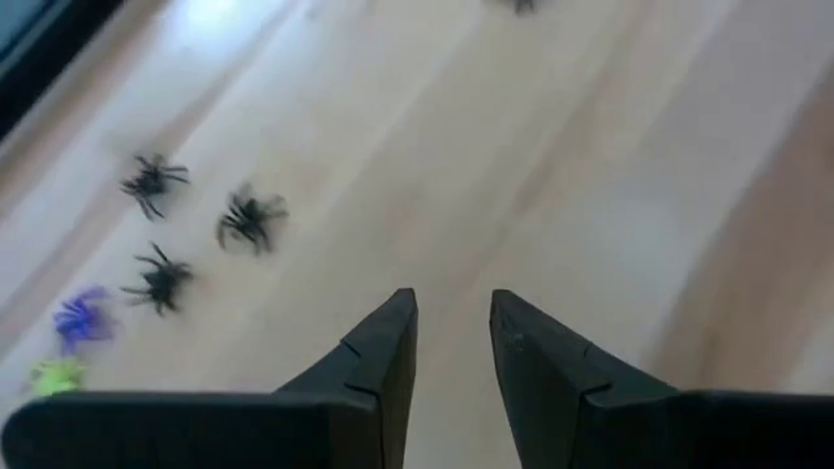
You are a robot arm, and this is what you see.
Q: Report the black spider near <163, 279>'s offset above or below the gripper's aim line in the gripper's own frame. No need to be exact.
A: For the arm to point straight at the black spider near <163, 279>, its up/down shift in the end effector's frame is 0.03m down.
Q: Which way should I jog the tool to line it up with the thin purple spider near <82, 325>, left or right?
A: For alignment with the thin purple spider near <82, 325>, the direction of travel is left.
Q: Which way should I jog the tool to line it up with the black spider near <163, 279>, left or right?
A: For alignment with the black spider near <163, 279>, the direction of travel is left.
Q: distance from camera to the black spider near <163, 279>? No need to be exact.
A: The camera's distance to the black spider near <163, 279> comes out to 0.19m.
